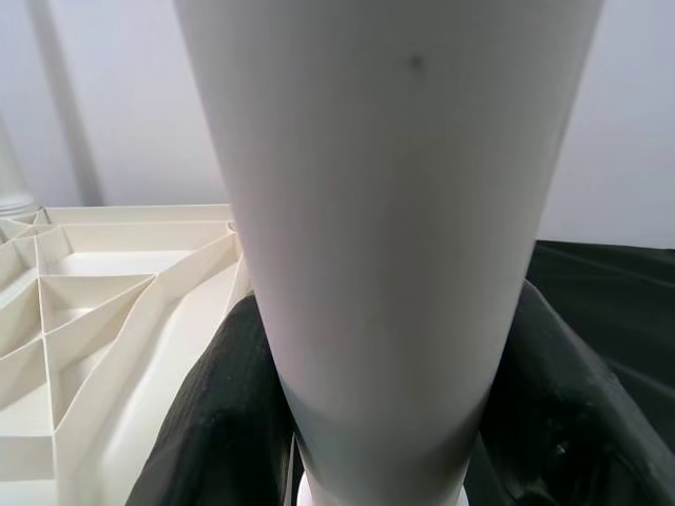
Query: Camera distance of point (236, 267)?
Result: 43.9 cm
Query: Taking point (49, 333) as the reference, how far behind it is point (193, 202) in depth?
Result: 27.6 cm
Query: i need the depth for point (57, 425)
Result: 23.3 cm
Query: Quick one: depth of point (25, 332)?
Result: 32.7 cm
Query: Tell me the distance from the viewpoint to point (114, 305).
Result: 32.5 cm
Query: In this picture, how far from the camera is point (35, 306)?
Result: 34.1 cm
